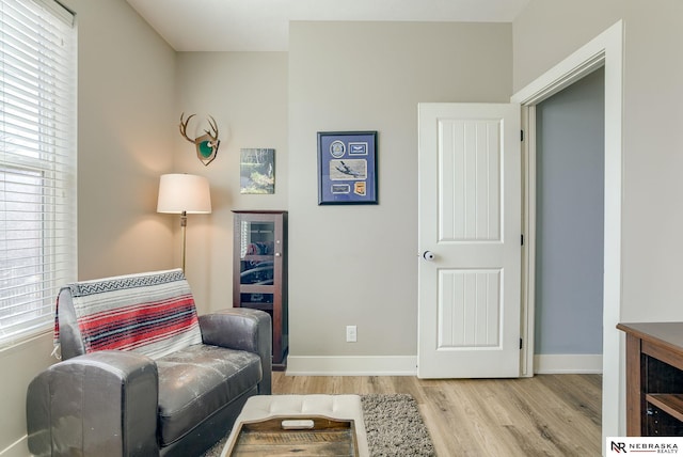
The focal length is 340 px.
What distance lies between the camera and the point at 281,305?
2711 millimetres

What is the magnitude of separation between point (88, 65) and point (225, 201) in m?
1.36

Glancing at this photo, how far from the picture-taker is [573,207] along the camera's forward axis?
262 centimetres

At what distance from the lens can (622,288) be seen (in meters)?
1.54

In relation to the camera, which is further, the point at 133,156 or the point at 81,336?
the point at 133,156

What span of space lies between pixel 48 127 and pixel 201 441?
1794 mm

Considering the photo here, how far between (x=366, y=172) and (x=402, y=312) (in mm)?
1116

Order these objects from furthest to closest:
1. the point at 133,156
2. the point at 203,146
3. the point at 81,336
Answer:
the point at 203,146 → the point at 133,156 → the point at 81,336

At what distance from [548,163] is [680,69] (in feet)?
4.12

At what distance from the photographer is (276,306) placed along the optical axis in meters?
2.71

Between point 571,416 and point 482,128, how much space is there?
1.94m

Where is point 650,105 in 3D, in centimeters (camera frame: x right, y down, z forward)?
(132, -53, 147)

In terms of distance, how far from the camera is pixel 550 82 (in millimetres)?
2117

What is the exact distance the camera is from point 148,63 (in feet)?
8.68

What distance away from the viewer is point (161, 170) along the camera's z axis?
288 cm

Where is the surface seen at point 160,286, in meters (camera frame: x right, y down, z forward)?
(-1.05, 0.34, 2.00)

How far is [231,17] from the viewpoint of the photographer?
2.54 m

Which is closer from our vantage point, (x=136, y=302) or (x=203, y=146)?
(x=136, y=302)

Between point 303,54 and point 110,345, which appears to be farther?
point 303,54

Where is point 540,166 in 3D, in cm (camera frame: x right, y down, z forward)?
(150, -47, 259)

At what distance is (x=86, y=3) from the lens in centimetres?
201

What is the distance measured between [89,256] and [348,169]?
178 cm

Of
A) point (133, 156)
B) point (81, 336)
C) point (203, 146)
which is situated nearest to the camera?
point (81, 336)
